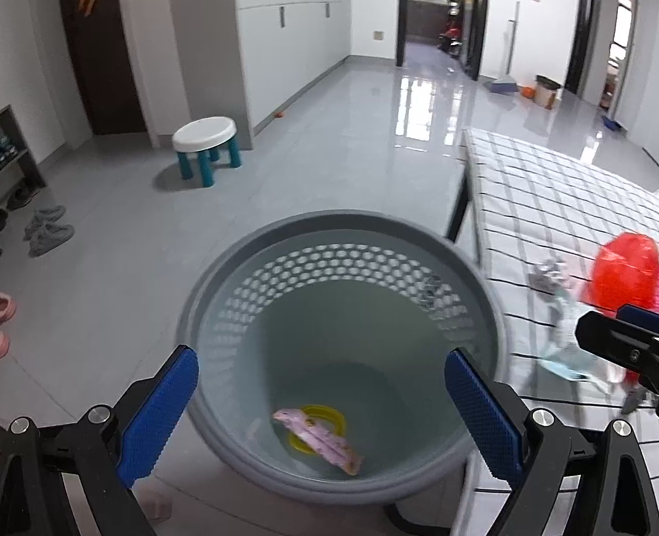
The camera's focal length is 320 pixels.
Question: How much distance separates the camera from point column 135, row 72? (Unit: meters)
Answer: approximately 1.160 m

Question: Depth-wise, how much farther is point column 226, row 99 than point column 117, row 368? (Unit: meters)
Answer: approximately 0.552 m

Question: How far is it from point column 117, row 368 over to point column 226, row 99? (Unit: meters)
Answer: approximately 1.158 m

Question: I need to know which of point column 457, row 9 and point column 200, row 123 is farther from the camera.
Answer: point column 457, row 9

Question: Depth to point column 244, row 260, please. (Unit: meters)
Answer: approximately 0.302 m

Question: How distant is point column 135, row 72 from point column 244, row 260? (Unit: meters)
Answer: approximately 1.566 m

